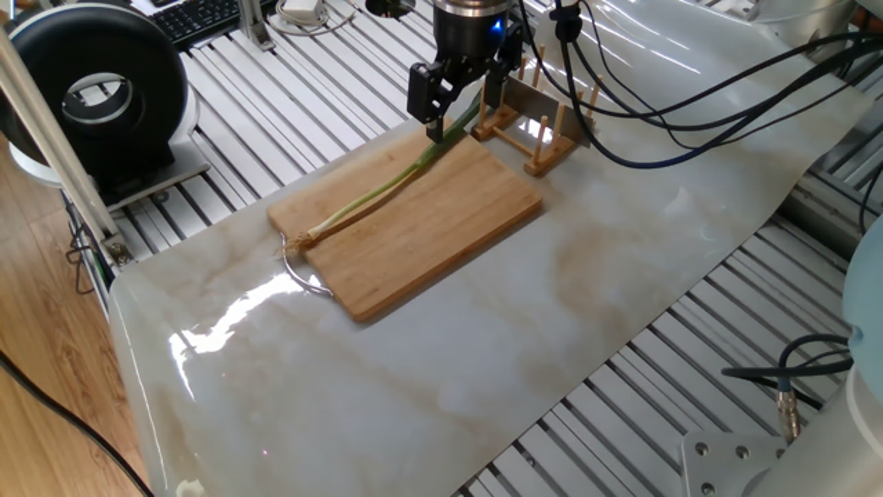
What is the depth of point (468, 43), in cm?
62.0
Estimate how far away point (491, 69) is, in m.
0.690
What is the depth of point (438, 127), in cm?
70.3
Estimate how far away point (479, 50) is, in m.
0.628
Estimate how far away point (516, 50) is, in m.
0.707
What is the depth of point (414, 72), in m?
0.642
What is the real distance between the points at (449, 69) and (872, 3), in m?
0.378
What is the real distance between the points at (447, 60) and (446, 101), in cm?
4.9
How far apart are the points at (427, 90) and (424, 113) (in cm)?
2.9
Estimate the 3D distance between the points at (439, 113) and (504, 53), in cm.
11.8
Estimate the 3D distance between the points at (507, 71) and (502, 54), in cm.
2.0
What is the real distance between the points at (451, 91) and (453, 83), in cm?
0.9
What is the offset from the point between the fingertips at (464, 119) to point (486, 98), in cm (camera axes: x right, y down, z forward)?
2.7, -2.8, 1.6
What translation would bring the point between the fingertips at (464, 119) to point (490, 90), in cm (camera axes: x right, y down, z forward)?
3.1, -3.4, 0.2
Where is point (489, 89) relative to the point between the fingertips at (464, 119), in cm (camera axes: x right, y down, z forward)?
2.9, -3.6, 0.3
